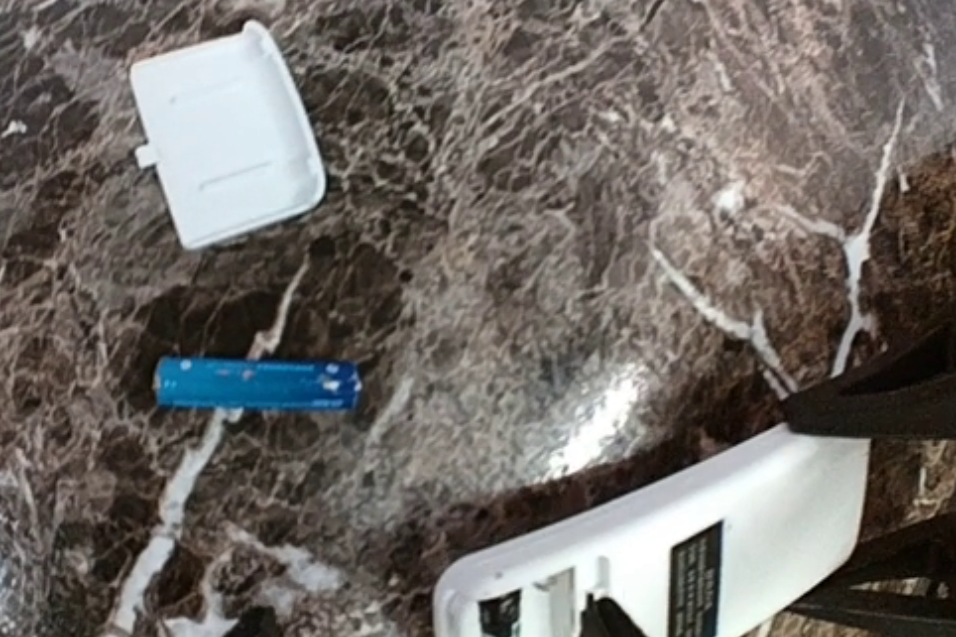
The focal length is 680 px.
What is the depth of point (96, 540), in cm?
12.7
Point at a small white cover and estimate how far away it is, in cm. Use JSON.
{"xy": [233, 153], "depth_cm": 15.2}
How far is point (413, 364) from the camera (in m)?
0.157
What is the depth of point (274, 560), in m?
0.138
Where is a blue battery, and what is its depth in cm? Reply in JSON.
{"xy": [189, 382], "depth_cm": 13.2}
